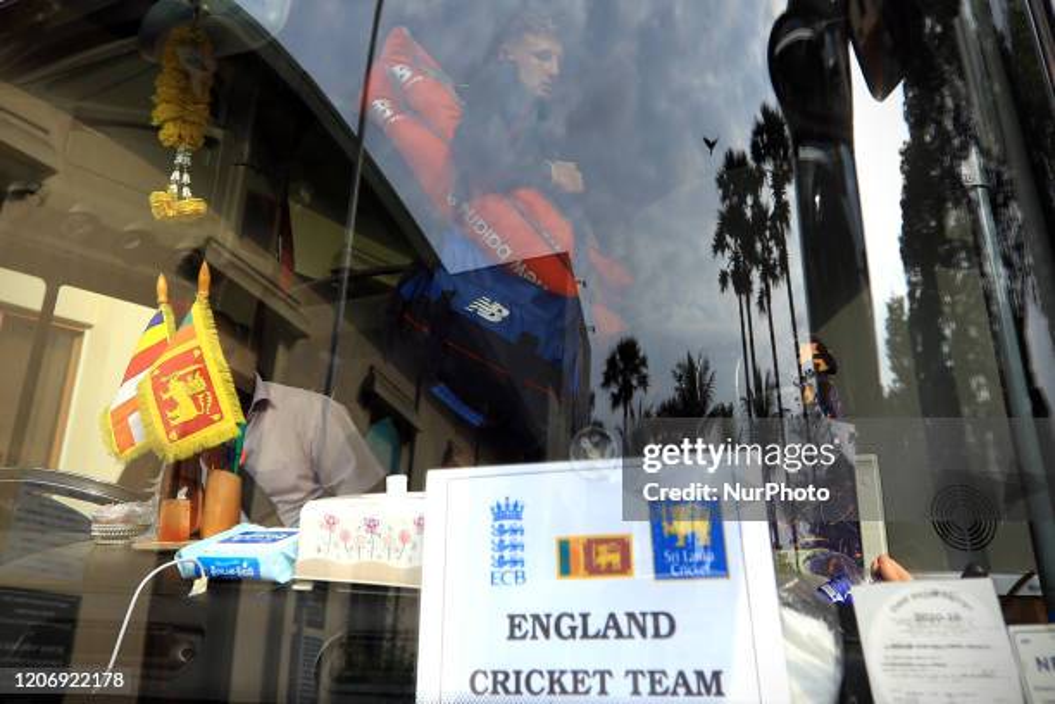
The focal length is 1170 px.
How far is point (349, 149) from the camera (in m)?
2.28
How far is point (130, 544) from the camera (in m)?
2.08
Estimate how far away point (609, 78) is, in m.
1.83
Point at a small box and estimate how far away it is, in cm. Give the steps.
Position in the image: (364, 537)
Edges: (299, 551), (423, 527)
Size in the image = √((423 − 299)² + (551 − 527)²) = 126 px
Physical size ≈ 18.7 cm
Distance from the camera = focal length × physical size / size in the image = 1170 × 18.7 / 126 = 173.6 cm
